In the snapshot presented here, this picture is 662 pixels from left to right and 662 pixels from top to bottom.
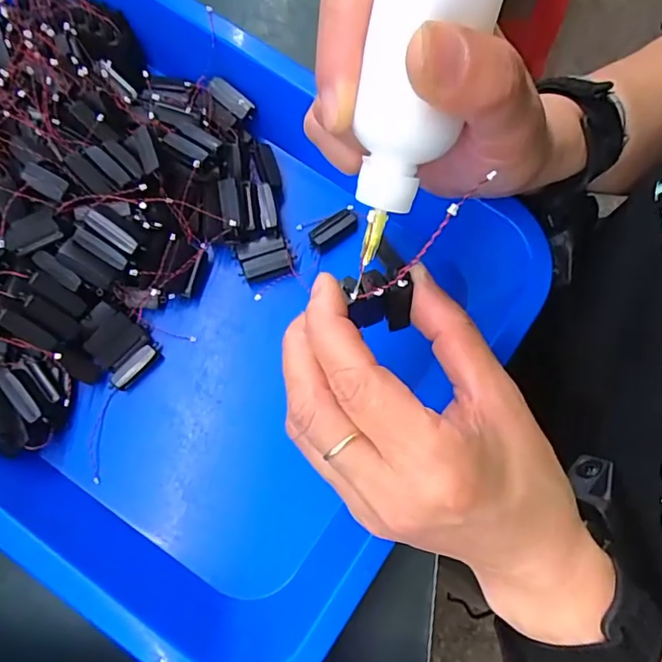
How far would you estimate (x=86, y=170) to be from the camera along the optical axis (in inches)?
10.70

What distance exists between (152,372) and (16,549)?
0.332 ft

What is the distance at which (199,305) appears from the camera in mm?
300

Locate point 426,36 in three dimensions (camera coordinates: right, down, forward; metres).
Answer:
(0.024, -0.075, 0.136)

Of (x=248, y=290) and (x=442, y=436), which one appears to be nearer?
(x=442, y=436)

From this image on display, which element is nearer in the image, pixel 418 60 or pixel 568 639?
pixel 418 60

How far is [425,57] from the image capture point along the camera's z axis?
137 mm

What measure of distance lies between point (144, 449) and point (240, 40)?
0.227 meters

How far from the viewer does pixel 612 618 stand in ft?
0.672

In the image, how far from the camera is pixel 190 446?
282 mm

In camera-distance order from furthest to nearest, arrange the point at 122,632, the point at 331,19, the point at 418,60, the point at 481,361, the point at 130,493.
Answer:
1. the point at 130,493
2. the point at 122,632
3. the point at 481,361
4. the point at 331,19
5. the point at 418,60

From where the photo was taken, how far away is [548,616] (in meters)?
0.212

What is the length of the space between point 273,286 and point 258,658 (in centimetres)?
17.8

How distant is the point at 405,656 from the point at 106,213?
0.262m

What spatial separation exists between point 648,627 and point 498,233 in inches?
7.24

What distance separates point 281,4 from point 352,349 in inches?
10.96

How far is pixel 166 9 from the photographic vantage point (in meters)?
0.297

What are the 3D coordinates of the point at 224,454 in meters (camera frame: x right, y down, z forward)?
(-0.056, 0.065, 0.281)

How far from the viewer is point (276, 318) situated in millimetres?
294

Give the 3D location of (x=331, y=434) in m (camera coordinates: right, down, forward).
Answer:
(0.000, 0.036, 0.182)

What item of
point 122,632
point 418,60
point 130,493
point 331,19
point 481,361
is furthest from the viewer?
point 130,493

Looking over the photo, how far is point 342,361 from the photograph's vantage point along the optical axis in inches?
7.03

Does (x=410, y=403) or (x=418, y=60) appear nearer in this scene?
(x=418, y=60)
